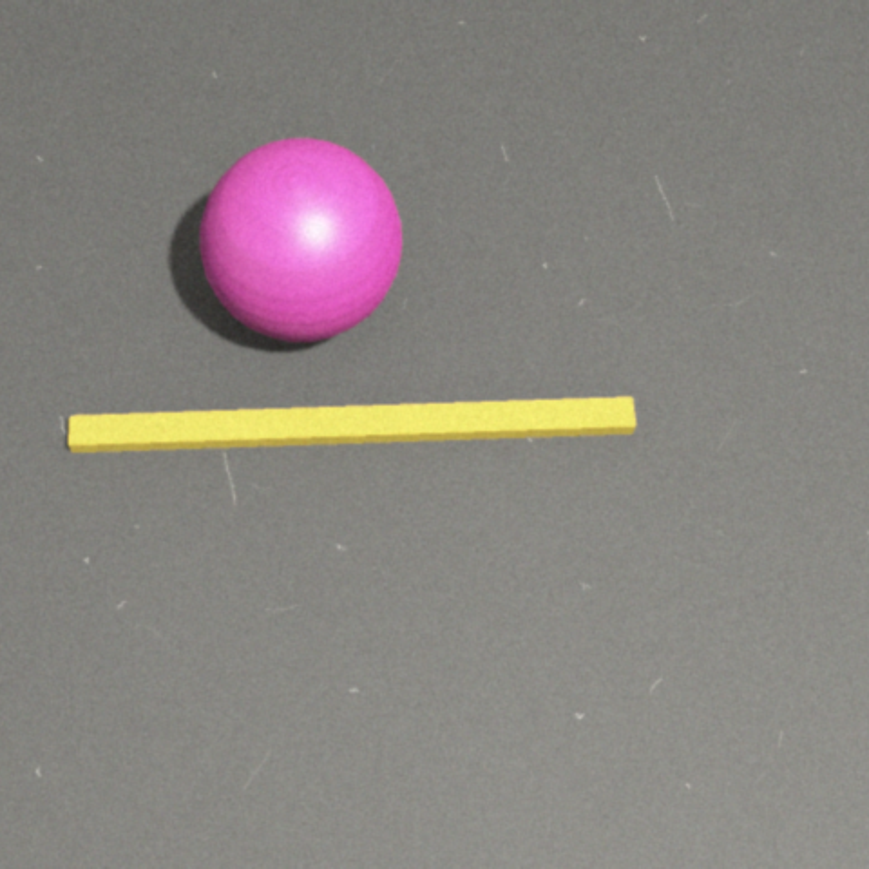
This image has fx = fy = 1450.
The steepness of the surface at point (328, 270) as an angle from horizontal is 52°.
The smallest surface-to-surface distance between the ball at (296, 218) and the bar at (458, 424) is 1.9 centimetres.
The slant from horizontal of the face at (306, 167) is 12°.
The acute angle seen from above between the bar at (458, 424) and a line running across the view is 4°.
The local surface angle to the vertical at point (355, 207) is 54°.
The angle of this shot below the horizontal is 64°.
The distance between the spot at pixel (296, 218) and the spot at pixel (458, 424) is 7.6 centimetres.
